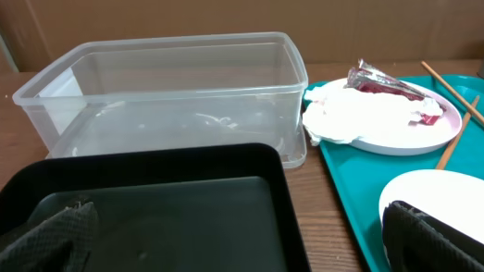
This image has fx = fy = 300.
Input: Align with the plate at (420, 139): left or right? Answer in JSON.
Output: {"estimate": "right"}
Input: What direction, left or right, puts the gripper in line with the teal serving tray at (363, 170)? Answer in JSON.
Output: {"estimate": "right"}
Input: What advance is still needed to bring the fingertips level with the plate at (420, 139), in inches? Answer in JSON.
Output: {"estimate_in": 9.3}
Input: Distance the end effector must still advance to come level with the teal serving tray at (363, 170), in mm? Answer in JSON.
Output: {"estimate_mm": 199}
